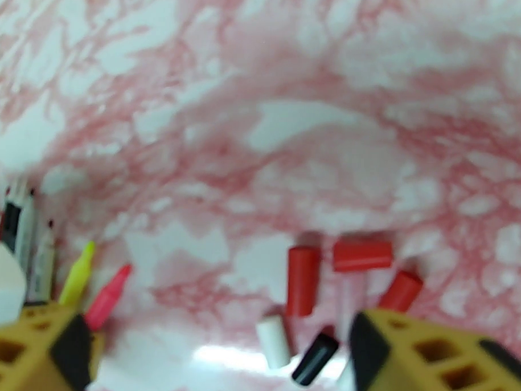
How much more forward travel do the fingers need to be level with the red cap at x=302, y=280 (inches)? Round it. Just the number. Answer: 3
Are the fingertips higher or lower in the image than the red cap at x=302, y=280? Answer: lower
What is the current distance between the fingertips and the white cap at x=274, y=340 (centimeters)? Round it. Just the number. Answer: 12
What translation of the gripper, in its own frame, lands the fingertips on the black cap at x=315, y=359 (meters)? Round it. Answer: 0.05 to the right; 0.10 down; 0.05 forward
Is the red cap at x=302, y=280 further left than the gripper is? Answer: no
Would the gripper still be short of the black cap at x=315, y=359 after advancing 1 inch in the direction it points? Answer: yes
